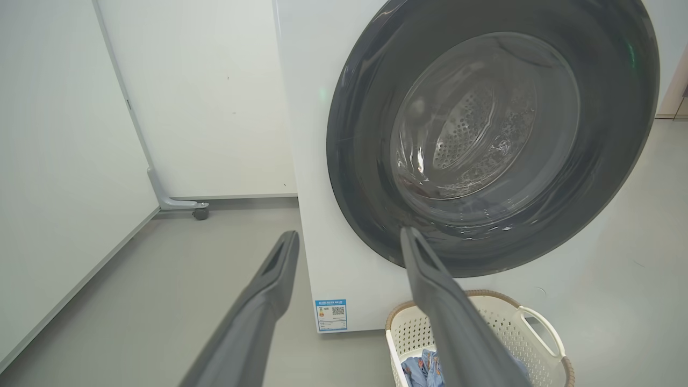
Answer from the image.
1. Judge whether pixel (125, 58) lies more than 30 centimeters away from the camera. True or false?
True
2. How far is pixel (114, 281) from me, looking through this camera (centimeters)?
79 centimeters
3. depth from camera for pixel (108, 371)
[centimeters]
55 centimeters
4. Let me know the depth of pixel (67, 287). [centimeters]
69 centimeters
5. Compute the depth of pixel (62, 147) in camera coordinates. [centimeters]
67 centimeters
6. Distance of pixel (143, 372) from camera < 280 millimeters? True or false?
False
